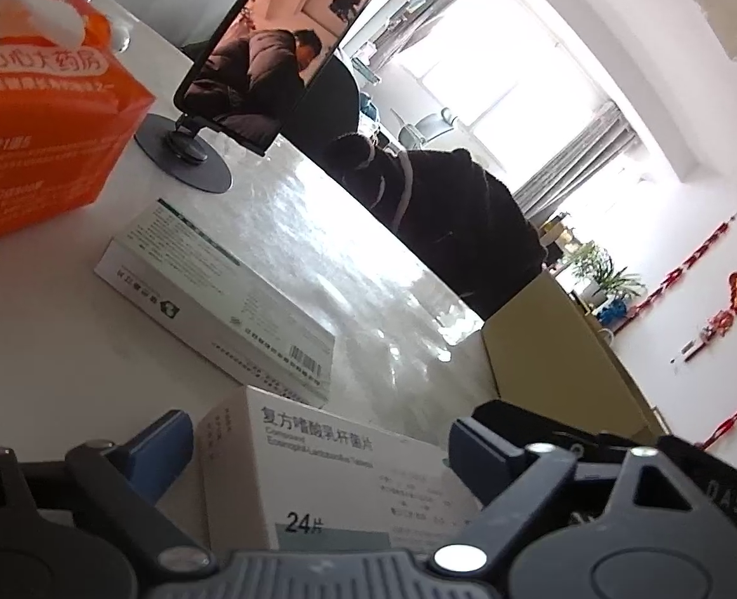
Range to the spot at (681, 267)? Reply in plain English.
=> Roughly 3025 millimetres.
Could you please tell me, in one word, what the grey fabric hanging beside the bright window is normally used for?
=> Shading
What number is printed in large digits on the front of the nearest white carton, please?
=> The number 24
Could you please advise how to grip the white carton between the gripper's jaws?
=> Gently, without crushing it
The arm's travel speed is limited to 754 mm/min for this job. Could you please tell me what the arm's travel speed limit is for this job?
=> 754 mm/min
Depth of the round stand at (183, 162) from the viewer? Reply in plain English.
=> 289 millimetres or so.
